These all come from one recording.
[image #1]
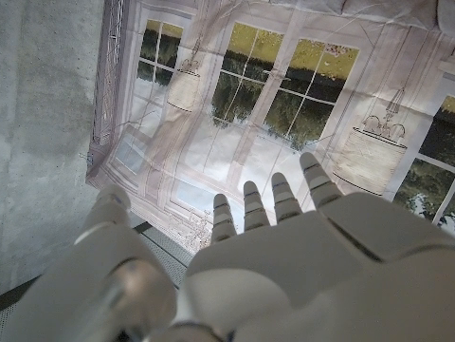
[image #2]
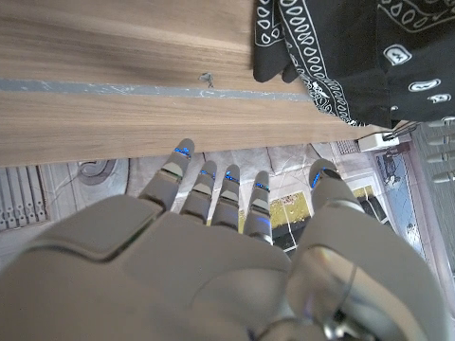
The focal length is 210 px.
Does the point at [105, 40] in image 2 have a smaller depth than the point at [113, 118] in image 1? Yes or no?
yes

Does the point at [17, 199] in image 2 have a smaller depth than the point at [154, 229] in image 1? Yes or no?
yes

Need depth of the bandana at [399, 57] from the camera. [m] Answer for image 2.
0.140 metres

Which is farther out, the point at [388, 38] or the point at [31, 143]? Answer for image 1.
the point at [31, 143]

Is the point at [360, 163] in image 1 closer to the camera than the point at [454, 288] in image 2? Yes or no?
yes

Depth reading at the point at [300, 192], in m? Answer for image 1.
0.530 metres

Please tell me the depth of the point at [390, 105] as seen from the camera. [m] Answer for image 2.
0.204 metres

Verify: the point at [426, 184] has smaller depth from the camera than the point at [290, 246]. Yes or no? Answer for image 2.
no

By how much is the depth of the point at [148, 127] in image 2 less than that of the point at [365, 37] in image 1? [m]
0.162 metres

